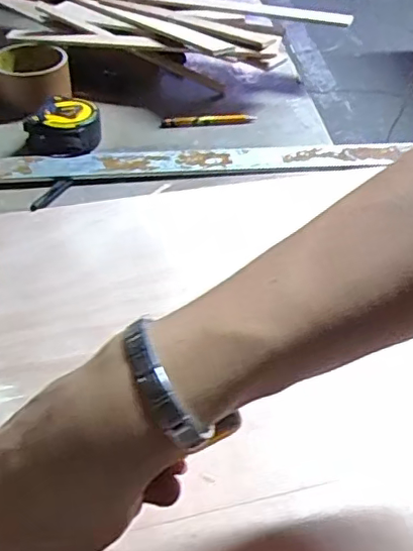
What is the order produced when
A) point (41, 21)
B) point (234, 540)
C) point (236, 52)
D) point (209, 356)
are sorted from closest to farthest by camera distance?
point (209, 356)
point (234, 540)
point (236, 52)
point (41, 21)

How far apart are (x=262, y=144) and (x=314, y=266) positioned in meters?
0.409

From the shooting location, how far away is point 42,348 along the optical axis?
0.402 meters

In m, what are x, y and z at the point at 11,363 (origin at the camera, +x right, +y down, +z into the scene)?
(-0.129, 0.058, 0.390)

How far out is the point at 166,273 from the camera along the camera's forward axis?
0.463 meters

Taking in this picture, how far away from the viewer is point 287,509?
12.89 inches

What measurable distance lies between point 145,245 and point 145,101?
288 millimetres

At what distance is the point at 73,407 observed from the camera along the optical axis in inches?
8.72

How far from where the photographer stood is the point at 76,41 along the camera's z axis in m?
0.667

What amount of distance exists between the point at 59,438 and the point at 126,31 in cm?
56.9

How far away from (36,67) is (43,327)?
372mm

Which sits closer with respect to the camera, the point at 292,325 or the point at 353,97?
the point at 292,325

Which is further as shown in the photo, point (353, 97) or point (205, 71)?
point (353, 97)

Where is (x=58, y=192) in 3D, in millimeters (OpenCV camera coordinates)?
(-135, -76, 531)

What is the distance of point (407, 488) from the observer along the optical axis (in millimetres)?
335

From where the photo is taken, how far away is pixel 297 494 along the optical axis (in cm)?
33.3

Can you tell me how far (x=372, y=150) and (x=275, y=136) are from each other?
0.337ft

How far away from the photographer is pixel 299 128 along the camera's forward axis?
64.1cm

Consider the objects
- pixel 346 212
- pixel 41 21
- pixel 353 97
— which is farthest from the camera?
pixel 353 97

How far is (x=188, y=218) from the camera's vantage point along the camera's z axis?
0.516m

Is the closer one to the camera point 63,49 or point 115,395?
point 115,395

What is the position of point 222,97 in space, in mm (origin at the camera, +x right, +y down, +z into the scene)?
(19, -211, 688)
